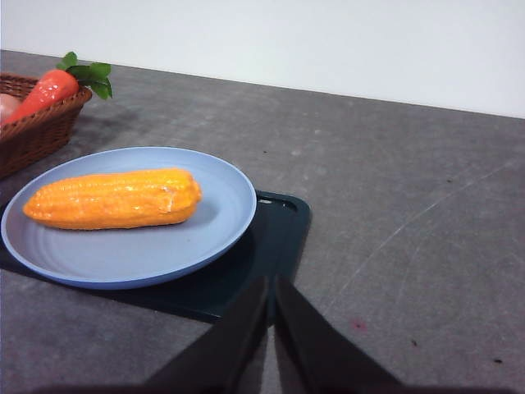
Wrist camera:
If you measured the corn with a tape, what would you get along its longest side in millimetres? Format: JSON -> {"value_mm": 139}
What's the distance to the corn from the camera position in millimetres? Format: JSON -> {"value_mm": 293}
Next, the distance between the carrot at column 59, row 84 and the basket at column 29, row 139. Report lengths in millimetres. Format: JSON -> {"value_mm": 77}
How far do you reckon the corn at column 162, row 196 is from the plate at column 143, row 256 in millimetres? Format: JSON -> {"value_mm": 49}
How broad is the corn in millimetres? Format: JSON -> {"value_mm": 44}
